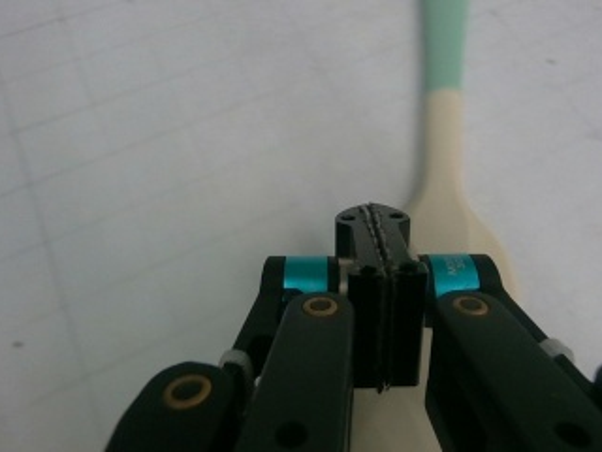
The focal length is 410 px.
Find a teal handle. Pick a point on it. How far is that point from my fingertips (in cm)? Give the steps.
Where the fingertips would meet: pixel (359, 249), depth ≈ 11.2 cm
Teal handle: pixel (443, 42), depth ≈ 14.3 cm
Forward = object depth - fingertip depth = 14.3 - 11.2 = 3.1 cm
Right of the fingertips ≈ 3.2 cm
Down from the fingertips ≈ -7.1 cm
Distance = √(forward² + right² + down²) = √(3.1² + 3.2² + (-7.1)²) = 8.4 cm
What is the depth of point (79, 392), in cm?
9.8
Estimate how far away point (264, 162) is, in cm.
12.3
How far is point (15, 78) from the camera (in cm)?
12.9
